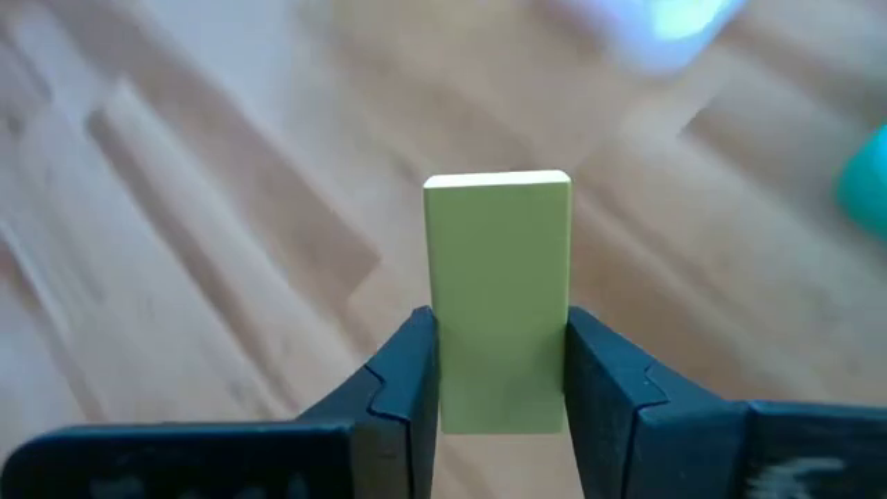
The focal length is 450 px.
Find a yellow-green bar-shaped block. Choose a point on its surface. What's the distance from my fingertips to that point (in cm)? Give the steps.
Where the fingertips would meet: pixel (494, 328), depth ≈ 10.9 cm
Yellow-green bar-shaped block: pixel (496, 214), depth ≈ 9.0 cm
Ahead = object depth - fingertip depth = 9.0 - 10.9 = -1.9 cm
Right of the fingertips ≈ -0.1 cm
Down from the fingertips ≈ -2.6 cm
Total distance = sqrt(ahead^2 + right^2 + down^2) = sqrt((-1.9)^2 + (-0.1)^2 + (-2.6)^2) = 3.2 cm
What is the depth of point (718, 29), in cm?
20.4
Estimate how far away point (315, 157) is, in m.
0.246
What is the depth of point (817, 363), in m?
0.170
